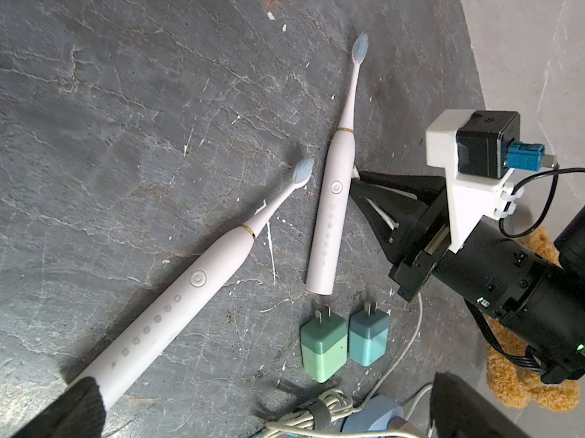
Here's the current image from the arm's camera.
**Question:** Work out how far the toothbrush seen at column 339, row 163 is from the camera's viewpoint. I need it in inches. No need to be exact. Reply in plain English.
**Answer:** 12 inches or so.

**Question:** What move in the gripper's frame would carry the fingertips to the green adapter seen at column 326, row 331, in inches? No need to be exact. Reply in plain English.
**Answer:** Shift 2 inches right, 6 inches down and 6 inches forward.

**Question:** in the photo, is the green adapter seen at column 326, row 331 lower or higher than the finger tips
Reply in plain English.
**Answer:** The green adapter seen at column 326, row 331 is higher in the photo.

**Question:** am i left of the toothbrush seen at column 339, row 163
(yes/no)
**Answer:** Yes

